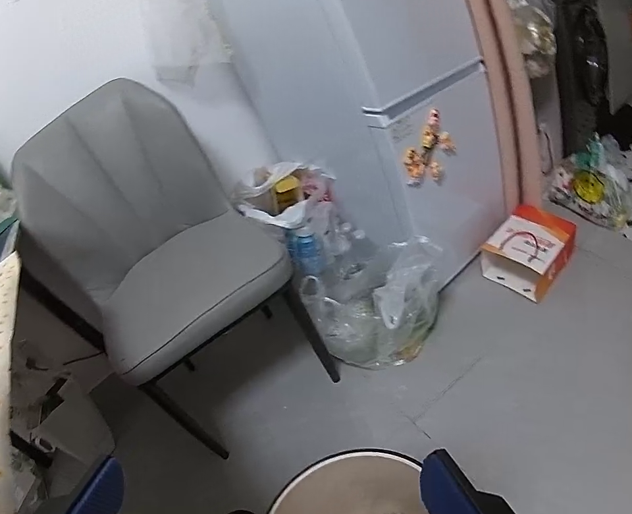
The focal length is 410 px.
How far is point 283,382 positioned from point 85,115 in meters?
0.93

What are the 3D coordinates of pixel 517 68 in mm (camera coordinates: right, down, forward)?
(547, -538, 920)

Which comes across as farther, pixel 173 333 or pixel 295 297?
pixel 295 297

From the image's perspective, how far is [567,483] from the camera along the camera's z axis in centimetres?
64.2

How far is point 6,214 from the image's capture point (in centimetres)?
62.0

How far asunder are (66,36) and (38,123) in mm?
263

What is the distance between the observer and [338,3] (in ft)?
2.21

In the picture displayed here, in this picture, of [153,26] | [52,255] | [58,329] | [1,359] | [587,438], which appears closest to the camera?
[1,359]

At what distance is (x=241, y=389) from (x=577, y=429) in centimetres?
92.3

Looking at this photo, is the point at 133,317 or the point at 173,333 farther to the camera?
the point at 133,317

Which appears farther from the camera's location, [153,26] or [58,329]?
[58,329]

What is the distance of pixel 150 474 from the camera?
0.99 meters

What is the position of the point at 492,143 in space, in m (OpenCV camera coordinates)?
(0.508, -0.347, 1.066)

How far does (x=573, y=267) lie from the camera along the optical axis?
3.521 feet

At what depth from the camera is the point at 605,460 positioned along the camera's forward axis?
639mm

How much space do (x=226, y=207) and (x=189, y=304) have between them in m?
0.33

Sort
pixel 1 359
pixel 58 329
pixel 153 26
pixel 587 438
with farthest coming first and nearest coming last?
pixel 58 329
pixel 153 26
pixel 587 438
pixel 1 359

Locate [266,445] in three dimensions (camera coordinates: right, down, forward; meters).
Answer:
(-0.125, 0.484, 0.962)

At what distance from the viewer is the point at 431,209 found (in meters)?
1.00

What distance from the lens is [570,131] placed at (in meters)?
1.29

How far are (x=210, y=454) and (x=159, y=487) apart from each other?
188 millimetres

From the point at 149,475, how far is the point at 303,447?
1.618 ft

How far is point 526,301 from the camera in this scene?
1.04m
